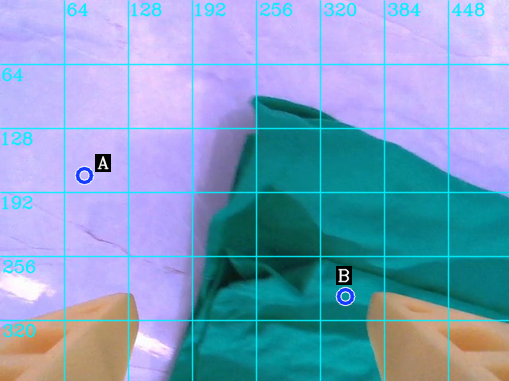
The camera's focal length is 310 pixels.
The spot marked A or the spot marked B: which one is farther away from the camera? The spot marked B.
